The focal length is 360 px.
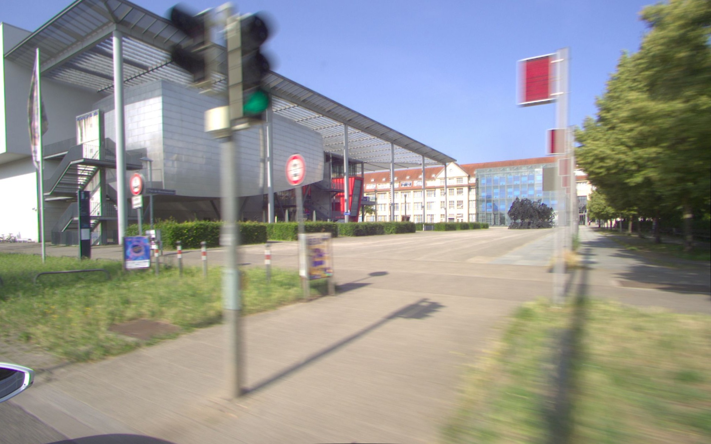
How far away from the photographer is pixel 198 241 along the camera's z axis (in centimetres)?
2201

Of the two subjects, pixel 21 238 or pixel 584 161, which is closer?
pixel 584 161

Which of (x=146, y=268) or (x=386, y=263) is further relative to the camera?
(x=386, y=263)

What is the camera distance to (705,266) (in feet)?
35.6

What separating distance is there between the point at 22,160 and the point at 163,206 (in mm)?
14072

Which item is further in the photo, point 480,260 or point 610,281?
point 480,260

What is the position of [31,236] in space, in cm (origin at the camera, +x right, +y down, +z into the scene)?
(-3357, 79, 3764)

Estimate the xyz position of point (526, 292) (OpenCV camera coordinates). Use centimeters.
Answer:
(349, 126, 742)

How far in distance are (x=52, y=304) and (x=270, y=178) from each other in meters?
36.0

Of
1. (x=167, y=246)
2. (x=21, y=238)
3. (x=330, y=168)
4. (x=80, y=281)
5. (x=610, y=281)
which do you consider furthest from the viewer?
(x=330, y=168)

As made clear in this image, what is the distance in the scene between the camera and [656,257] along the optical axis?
554 inches

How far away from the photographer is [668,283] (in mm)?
8038

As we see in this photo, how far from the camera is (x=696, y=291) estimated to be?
283 inches

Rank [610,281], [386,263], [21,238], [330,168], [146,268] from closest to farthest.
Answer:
[610,281], [146,268], [386,263], [21,238], [330,168]

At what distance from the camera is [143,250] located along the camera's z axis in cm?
1030

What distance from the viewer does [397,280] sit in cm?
923

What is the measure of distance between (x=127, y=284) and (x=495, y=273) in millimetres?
9460

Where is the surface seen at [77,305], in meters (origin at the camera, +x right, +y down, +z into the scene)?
(-4.77, 1.27, 6.24)

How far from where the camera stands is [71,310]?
19.8 ft

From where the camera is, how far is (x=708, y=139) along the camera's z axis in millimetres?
8156

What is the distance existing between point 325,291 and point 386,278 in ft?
8.40

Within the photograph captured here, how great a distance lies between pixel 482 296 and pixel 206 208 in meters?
51.6

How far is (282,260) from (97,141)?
25.5 m
